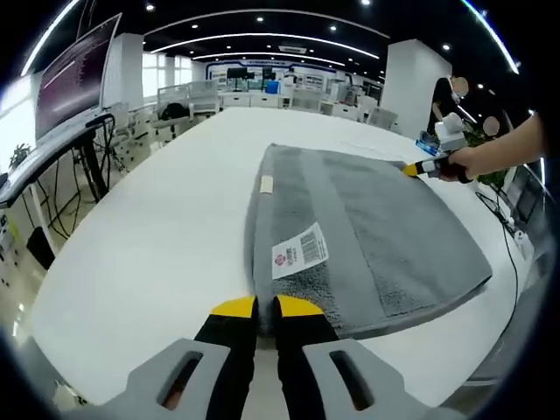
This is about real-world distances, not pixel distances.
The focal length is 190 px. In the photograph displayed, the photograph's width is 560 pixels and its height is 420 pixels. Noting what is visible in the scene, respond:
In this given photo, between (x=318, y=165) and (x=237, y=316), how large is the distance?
27.3 centimetres

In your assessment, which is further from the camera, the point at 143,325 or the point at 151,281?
the point at 151,281

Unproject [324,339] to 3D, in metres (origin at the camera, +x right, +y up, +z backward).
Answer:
(0.021, -0.054, -0.064)

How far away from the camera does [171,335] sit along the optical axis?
0.090 metres

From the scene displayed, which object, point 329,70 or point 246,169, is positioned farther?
point 329,70

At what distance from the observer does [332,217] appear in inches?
7.49

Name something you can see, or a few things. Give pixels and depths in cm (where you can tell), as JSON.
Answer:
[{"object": "stand", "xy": [54, 158]}, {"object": "white barcode label", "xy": [299, 250], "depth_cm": 14.3}, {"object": "grey towel", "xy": [368, 228], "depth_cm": 18.1}, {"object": "small white tag", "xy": [267, 184], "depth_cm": 23.5}, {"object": "white table", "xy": [157, 228], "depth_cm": 16.5}]

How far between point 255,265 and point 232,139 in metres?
0.352

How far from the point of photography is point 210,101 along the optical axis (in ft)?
7.334

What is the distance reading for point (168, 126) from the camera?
1.894 m

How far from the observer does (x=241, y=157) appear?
0.314m

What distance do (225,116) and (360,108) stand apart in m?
2.618

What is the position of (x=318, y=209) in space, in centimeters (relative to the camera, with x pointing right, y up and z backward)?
(4.8, 0.4, -19.8)

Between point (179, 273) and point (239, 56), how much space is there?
7296 mm

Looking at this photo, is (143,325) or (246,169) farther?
(246,169)

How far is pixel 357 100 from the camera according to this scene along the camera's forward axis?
112.54 inches

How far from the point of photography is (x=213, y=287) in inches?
4.96

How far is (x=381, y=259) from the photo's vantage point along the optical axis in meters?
0.147
